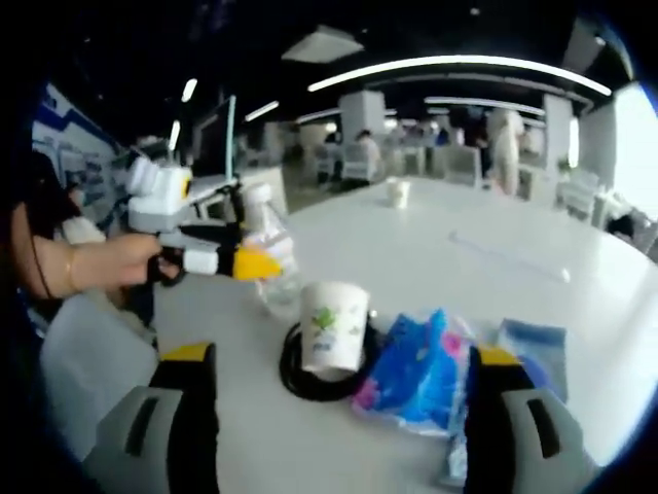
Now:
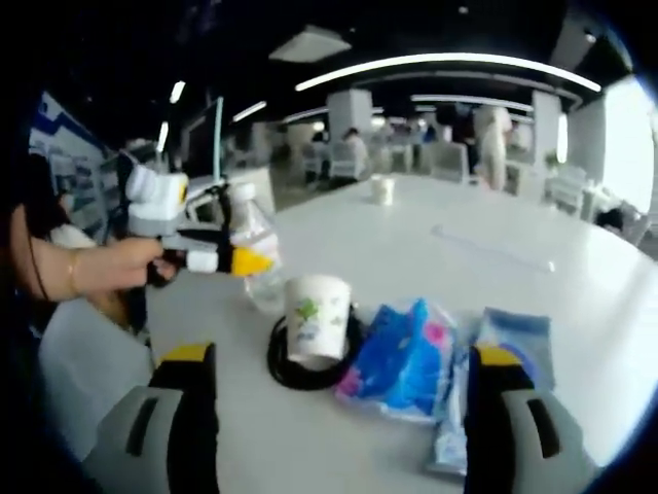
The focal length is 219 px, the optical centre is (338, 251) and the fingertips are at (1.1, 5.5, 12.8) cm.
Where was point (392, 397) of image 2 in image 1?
[409, 410]
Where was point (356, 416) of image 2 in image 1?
[372, 428]
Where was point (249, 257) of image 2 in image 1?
[256, 260]
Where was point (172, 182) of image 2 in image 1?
[174, 176]
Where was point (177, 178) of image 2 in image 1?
[180, 172]
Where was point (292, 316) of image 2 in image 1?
[308, 324]
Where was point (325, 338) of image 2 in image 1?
[342, 348]
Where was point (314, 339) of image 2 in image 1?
[330, 349]
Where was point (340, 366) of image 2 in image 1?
[357, 377]
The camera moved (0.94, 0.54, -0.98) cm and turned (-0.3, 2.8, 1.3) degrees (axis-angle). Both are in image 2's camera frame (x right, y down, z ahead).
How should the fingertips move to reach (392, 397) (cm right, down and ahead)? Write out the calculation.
In image 1: (409, 410)
Lens distortion: too large to triangulate
Estimated depth ~ 14.6 cm
Right of the camera ~ 4.4 cm
Down from the camera ~ 12.0 cm
Offset = (right, down, depth) - fingertips = (4.4, 12.0, 14.6) - (1.1, 5.5, 12.8) = (3.3, 6.5, 1.8) cm
Would the fingertips close on that exact spot? no
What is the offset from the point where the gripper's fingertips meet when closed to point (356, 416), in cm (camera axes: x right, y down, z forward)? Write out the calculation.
In image 1: (372, 428)
Lens distortion: too large to triangulate
Estimated depth ~ 16.2 cm
Right of the camera ~ 1.7 cm
Down from the camera ~ 15.4 cm
Offset = (right, down, depth) - fingertips = (1.7, 15.4, 16.2) - (1.1, 5.5, 12.8) = (0.6, 9.9, 3.4) cm
Would the fingertips close on that exact spot? no
